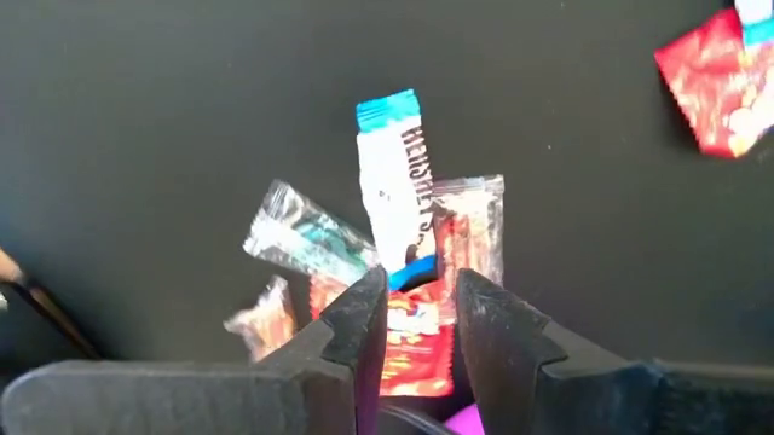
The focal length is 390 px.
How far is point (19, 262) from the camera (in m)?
0.19
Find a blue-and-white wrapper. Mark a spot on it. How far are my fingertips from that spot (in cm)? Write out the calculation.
Where the fingertips would meet: at (426, 289), depth ≈ 11.0 cm
Blue-and-white wrapper: at (393, 170), depth ≈ 18.3 cm
Ahead = object depth - fingertip depth = 18.3 - 11.0 = 7.3 cm
Right of the fingertips ≈ -0.8 cm
Down from the fingertips ≈ -4.2 cm
Distance = √(ahead² + right² + down²) = √(7.3² + (-0.8)² + (-4.2)²) = 8.5 cm
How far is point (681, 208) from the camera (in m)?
0.22
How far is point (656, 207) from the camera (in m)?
0.21
